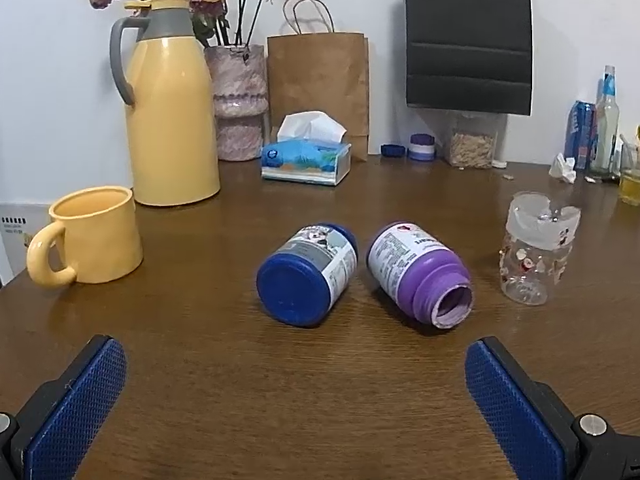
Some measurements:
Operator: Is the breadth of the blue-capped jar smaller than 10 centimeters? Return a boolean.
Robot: true
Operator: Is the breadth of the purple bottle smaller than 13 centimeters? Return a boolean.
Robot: true
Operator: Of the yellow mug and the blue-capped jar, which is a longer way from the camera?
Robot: the yellow mug
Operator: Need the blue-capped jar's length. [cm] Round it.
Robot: 10 centimeters
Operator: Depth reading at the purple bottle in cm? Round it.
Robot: 29 centimeters
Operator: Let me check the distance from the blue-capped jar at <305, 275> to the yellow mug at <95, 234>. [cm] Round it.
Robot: 21 centimeters
